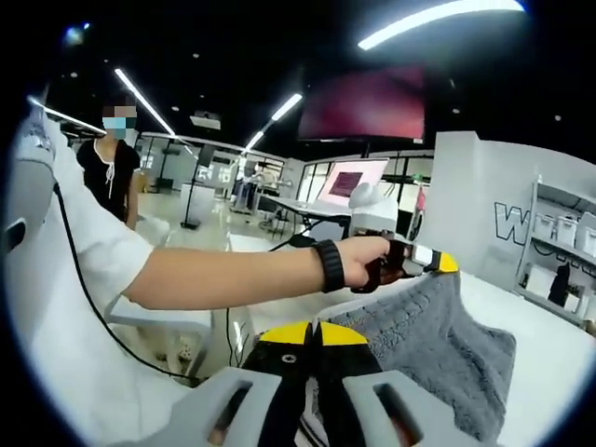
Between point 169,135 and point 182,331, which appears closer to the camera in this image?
point 182,331

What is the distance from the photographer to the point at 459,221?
211.0 cm

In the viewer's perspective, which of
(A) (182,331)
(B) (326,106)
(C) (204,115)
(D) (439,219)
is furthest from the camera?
(C) (204,115)

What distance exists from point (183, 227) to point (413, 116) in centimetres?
346.5

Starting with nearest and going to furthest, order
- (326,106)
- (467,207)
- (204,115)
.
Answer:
(326,106)
(467,207)
(204,115)

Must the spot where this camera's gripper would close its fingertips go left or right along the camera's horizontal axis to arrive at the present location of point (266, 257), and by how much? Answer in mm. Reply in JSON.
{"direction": "left", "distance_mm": 58}

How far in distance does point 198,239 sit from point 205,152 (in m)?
1.509

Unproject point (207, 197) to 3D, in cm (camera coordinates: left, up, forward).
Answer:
(189.3, 63.8, 326.4)

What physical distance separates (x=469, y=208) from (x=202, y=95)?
5146mm

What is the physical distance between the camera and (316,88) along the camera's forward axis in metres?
0.828

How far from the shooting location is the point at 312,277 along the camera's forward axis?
21.1 cm

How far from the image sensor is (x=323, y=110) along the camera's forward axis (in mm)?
783

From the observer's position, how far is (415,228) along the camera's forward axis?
2.626 metres

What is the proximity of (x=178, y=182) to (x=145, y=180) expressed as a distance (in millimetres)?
1256

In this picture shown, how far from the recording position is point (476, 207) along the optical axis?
191.5 centimetres

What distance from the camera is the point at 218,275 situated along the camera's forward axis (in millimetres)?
189

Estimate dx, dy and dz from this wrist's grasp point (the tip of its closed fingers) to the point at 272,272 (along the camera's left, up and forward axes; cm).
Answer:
(5.0, 1.3, 7.5)

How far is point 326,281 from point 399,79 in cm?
78.5

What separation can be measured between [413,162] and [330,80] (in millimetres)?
3534

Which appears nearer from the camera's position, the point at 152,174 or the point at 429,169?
the point at 429,169

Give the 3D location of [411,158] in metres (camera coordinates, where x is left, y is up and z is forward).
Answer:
(-2.168, 1.564, 3.575)

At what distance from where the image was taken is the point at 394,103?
0.551m

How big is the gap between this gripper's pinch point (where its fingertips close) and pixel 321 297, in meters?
0.184

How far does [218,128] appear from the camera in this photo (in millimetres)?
4644

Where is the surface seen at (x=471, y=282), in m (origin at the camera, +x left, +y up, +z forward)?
(-0.744, -0.231, 0.650)

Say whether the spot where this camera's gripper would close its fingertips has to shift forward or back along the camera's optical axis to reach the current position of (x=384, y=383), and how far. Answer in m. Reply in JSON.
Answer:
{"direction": "back", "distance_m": 0.077}

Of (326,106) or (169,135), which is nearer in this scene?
(326,106)
